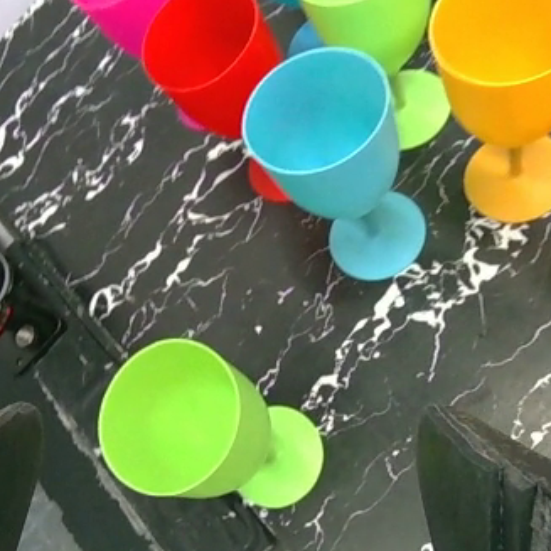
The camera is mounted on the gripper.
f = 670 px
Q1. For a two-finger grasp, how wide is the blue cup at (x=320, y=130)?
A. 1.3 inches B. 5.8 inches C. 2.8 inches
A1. C

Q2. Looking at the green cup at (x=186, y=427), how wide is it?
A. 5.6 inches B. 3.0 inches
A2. B

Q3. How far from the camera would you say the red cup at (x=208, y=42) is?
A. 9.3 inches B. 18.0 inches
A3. B

